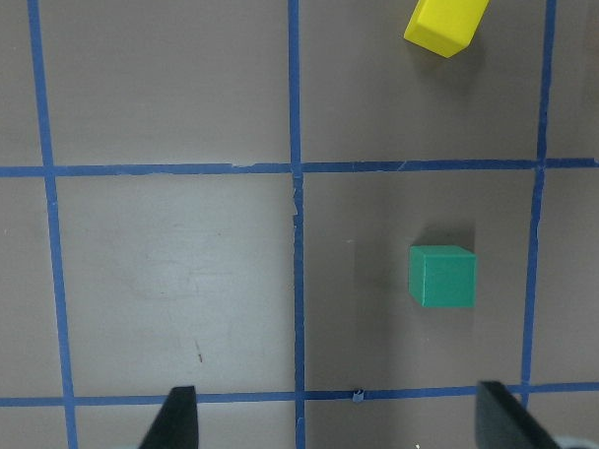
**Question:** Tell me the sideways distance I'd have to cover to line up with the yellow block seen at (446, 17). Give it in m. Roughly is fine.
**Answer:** 0.11 metres right

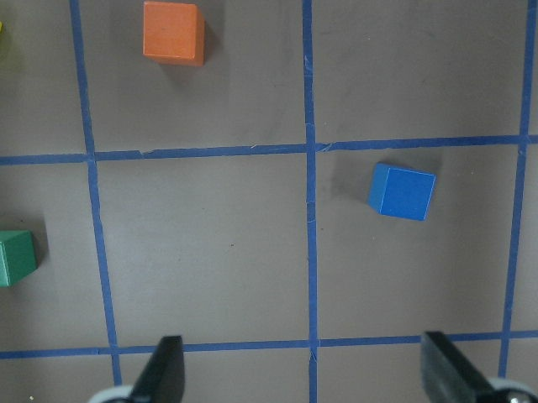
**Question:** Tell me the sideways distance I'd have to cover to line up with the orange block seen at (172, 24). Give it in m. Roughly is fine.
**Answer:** 0.10 metres left

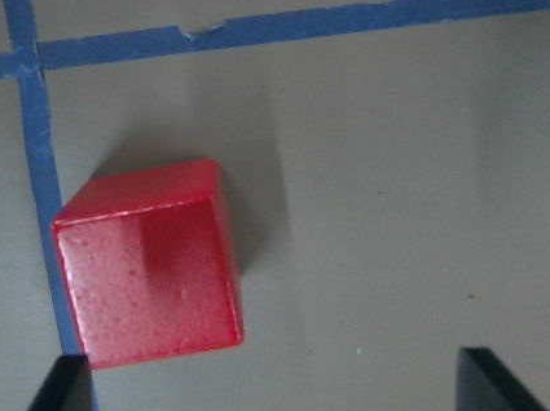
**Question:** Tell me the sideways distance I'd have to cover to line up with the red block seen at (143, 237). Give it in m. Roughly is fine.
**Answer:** 0.04 metres left

